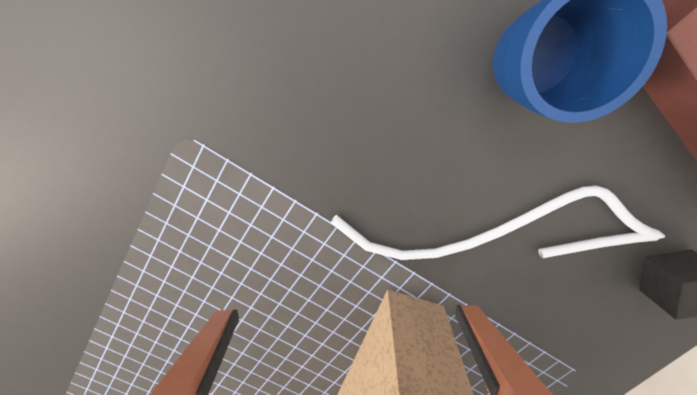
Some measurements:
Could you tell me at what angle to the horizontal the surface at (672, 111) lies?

90°

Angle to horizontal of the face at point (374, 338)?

90°

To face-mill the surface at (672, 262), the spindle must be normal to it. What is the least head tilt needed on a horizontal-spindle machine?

0°

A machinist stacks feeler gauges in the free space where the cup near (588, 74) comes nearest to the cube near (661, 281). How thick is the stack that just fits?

11 centimeters

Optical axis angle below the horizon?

67°

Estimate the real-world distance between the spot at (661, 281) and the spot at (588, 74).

12 centimeters

